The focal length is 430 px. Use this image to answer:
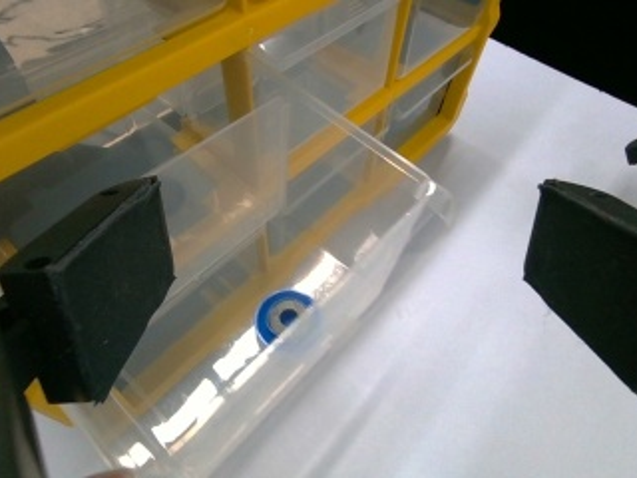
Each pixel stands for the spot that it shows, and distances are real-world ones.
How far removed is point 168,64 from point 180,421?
0.22 metres

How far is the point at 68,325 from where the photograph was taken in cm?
6.8

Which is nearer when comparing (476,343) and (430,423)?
(430,423)

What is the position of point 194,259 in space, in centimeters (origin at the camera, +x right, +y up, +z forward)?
(-6.2, -1.0, 21.5)

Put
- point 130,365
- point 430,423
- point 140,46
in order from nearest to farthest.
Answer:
point 140,46, point 130,365, point 430,423

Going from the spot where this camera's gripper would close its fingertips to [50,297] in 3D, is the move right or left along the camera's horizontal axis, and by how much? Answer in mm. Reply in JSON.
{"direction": "left", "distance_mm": 47}

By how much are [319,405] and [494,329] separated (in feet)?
0.48

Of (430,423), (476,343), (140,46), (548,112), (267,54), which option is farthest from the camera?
(548,112)

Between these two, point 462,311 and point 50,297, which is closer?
point 50,297

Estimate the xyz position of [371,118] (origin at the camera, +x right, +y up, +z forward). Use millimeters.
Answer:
(36, 83, 296)

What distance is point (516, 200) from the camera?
0.40 m

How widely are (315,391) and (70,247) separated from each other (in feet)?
0.81

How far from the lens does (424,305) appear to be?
1.097 feet

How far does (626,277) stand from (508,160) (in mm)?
396

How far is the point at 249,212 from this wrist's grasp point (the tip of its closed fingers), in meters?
0.13

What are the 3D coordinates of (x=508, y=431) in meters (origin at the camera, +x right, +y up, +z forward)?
(0.127, -0.128, 0.285)

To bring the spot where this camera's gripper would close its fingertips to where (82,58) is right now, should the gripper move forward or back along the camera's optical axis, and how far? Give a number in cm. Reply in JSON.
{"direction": "forward", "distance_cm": 1.9}

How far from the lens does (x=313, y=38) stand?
19.1cm

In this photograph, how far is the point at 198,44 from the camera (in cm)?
14.7

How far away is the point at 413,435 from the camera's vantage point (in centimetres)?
28.0

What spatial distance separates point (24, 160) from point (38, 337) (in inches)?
3.00

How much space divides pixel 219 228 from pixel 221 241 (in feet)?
0.04

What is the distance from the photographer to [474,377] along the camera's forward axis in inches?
11.97

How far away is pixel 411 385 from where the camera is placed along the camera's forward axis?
29.9cm

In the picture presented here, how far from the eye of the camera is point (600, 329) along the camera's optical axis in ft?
0.26

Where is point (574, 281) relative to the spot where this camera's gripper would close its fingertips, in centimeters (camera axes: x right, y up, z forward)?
(4.4, -1.3, -2.3)

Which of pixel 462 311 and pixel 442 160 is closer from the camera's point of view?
pixel 462 311
